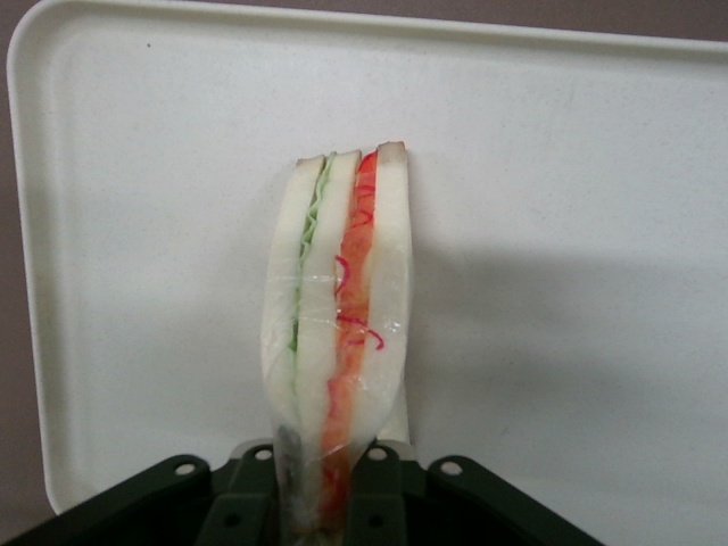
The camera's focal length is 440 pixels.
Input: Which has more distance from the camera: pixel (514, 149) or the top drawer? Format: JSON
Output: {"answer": null}
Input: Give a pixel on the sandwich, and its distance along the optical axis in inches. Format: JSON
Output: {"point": [338, 307], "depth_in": 5.0}
